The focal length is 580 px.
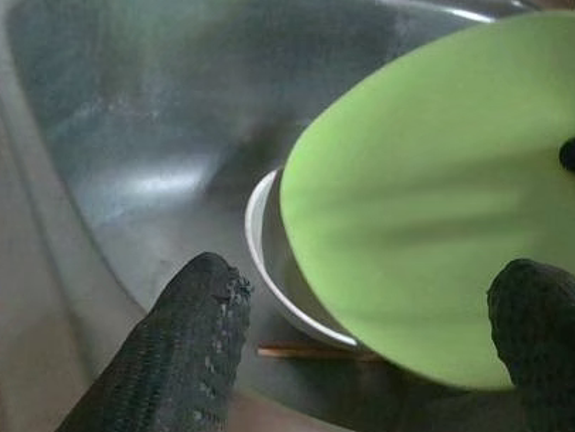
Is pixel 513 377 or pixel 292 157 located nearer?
pixel 513 377

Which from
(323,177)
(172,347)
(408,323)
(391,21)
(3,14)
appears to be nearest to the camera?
(172,347)

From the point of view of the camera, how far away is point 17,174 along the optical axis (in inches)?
6.96

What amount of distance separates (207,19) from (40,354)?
1.039 ft

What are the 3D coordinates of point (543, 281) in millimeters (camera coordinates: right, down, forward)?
(39, 10, 84)

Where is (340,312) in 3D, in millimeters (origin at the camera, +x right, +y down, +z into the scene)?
(32, 58, 338)

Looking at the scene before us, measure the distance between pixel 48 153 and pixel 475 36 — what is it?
282mm

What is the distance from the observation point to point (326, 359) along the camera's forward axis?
13.97 inches

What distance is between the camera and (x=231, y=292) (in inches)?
3.53

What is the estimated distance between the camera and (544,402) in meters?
0.078

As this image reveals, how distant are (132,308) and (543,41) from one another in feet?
0.982

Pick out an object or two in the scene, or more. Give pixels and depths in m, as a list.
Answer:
- white bowl (268, 258): 0.376 m

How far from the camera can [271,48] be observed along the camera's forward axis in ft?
1.439

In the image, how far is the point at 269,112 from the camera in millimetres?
473

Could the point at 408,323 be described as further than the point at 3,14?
Yes

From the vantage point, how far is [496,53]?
1.159 feet

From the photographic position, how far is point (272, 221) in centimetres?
39.4

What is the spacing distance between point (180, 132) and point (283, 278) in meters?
0.144
